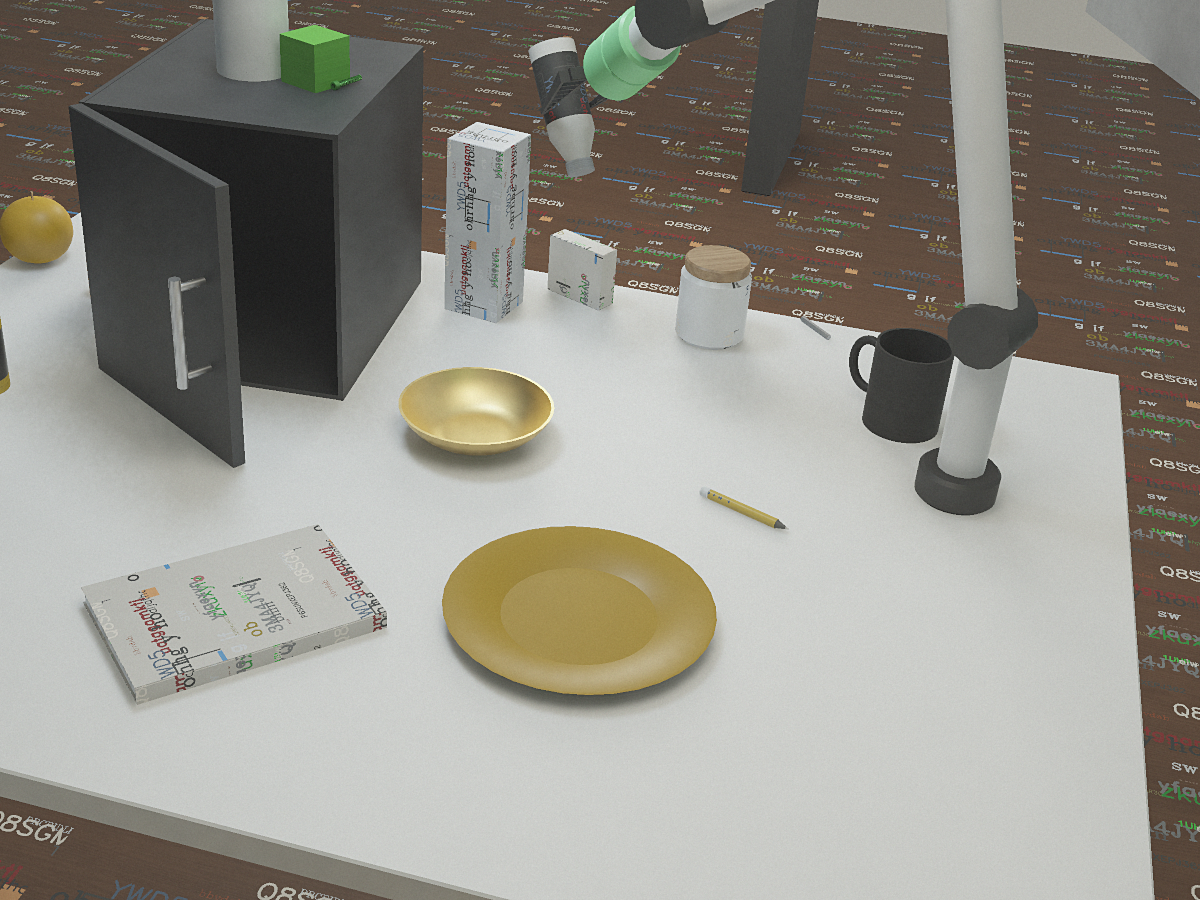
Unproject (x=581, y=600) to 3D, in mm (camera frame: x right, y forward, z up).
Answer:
(-16, 1325, -132)

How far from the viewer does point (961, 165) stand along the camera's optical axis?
4.464 ft

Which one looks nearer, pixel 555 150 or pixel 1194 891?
pixel 1194 891

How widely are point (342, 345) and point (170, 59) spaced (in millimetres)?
363

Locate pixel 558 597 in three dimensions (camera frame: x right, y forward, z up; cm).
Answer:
(-3.6, 132.6, -13.0)

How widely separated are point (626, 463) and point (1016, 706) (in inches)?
18.48

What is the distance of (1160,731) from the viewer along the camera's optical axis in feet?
7.738

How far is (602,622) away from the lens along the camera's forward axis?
130.1cm

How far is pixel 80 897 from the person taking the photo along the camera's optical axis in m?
1.931

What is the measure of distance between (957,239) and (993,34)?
9.086 feet

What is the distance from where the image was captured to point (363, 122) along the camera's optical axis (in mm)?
1523

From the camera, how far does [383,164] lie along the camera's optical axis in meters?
1.618

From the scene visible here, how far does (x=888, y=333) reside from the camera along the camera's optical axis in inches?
63.75

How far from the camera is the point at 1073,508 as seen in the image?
152.0cm

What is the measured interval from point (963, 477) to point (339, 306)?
650 mm

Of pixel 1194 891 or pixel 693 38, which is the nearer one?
pixel 693 38
